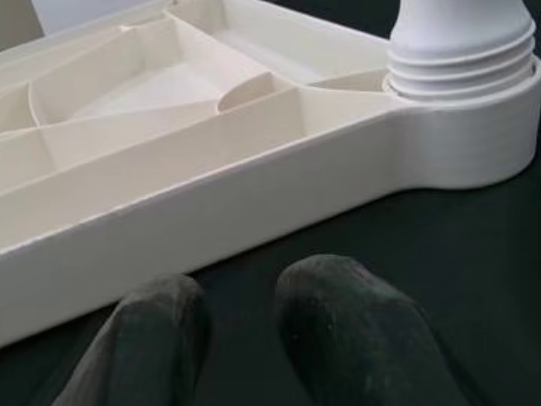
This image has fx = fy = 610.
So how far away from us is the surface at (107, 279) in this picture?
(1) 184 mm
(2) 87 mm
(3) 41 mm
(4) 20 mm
1
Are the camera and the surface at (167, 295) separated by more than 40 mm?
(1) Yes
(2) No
1
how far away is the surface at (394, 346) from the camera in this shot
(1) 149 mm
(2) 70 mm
2
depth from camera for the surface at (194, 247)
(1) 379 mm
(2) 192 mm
2
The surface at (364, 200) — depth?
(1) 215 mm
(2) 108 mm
1
